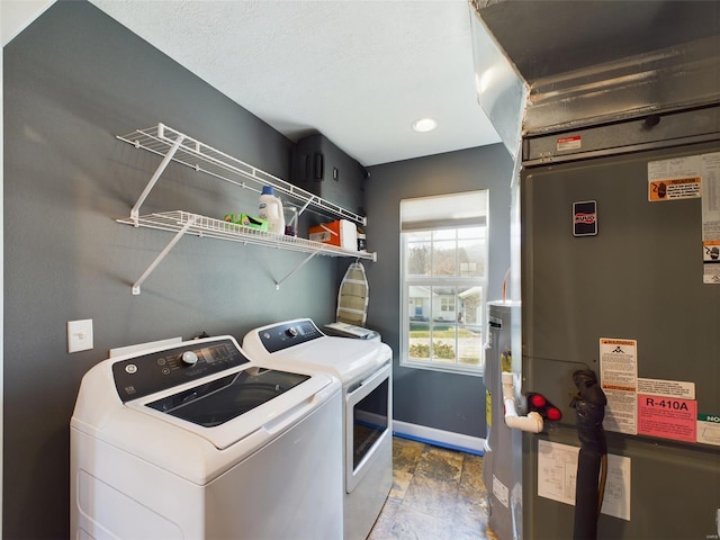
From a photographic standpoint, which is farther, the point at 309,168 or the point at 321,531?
the point at 309,168

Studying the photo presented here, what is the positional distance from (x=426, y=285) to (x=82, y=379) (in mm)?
2272

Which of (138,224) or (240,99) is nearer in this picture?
(138,224)

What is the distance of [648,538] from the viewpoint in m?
0.65

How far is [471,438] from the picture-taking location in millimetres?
2318

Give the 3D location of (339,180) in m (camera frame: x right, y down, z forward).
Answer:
(-0.17, -0.72, 2.28)

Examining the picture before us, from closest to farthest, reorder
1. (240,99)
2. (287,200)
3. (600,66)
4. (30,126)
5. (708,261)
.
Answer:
(708,261) → (600,66) → (30,126) → (240,99) → (287,200)

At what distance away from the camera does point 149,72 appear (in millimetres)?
1295

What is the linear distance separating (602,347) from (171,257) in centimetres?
166

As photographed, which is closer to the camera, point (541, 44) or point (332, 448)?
point (541, 44)

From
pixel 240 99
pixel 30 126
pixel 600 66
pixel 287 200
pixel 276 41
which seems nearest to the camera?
pixel 600 66

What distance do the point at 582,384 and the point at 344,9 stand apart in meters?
1.50

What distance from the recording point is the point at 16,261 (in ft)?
3.05

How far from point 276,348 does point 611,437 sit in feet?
4.77

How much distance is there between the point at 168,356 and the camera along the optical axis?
1195 millimetres

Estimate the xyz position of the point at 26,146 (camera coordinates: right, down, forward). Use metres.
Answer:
(-1.12, -0.41, 0.95)

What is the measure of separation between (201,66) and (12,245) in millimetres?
1125

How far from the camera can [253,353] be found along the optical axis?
5.09 ft

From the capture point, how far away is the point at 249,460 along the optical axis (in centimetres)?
82

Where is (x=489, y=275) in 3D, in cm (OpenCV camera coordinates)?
(106, 4, 231)

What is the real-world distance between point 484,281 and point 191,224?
2.13 meters

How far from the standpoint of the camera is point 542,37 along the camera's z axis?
74cm

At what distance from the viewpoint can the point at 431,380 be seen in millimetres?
2488
